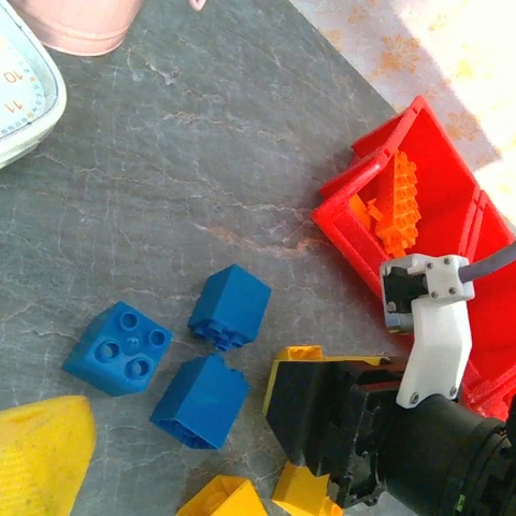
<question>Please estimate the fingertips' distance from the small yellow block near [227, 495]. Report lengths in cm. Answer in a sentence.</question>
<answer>Measured at the fingertips, my distance to the small yellow block near [227, 495] is 15.8 centimetres.</answer>
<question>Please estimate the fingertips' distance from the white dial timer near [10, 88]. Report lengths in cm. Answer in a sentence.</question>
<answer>Measured at the fingertips, my distance to the white dial timer near [10, 88] is 21.4 centimetres.</answer>
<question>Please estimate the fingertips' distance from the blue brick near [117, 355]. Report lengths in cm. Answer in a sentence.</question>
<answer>Measured at the fingertips, my distance to the blue brick near [117, 355] is 12.6 centimetres.</answer>
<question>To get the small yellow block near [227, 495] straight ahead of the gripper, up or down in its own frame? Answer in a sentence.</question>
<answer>In the tool frame, pointing straight at the small yellow block near [227, 495] requires the gripper to move down.</answer>
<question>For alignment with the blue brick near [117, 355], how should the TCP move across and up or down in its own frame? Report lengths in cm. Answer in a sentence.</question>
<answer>The in-plane displacement from the gripper axis to the blue brick near [117, 355] amounts to 8.2 centimetres left and 5.0 centimetres down.</answer>
